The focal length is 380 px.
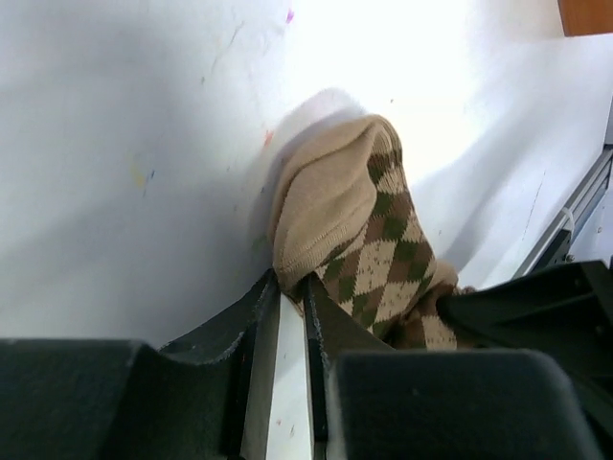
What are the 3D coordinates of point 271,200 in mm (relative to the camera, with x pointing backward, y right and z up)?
(-143, -13, 12)

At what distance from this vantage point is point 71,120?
9.3 cm

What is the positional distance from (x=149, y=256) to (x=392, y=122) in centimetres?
12.6

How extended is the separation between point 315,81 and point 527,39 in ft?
0.665

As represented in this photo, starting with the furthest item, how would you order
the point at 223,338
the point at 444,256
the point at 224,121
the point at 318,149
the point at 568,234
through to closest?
the point at 568,234 > the point at 444,256 > the point at 318,149 > the point at 224,121 > the point at 223,338

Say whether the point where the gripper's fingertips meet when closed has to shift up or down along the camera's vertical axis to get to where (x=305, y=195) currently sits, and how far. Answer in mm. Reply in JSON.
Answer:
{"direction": "up", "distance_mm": 32}

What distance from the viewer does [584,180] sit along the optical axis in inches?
19.06

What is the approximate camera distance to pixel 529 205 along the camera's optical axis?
0.352m

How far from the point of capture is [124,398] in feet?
0.111

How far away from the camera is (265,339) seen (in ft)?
0.353

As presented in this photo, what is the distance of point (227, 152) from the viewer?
0.412ft

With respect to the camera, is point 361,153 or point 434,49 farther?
point 434,49

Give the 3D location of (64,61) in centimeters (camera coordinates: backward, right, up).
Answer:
(-8.9, -5.8, 4.1)

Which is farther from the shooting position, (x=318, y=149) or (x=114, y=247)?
(x=318, y=149)

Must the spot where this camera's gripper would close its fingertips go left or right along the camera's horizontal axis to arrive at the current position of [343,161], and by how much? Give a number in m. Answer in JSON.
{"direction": "right", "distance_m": 0.021}

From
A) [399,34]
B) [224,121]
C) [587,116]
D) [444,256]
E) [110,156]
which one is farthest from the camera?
[587,116]

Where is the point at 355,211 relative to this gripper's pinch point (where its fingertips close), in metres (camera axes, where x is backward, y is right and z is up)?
(-0.007, 0.027, 0.026)

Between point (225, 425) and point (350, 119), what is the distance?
0.131 meters

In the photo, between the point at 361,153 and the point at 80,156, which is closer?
the point at 80,156

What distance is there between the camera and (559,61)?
309 millimetres

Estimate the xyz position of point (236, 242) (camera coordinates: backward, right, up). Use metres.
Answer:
(-0.137, -0.025, -0.004)

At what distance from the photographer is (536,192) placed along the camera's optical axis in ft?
1.174

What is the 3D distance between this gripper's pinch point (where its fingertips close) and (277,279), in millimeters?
11

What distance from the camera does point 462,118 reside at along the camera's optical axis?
22.4 cm

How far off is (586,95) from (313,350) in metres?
0.460

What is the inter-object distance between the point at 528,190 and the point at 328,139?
275mm
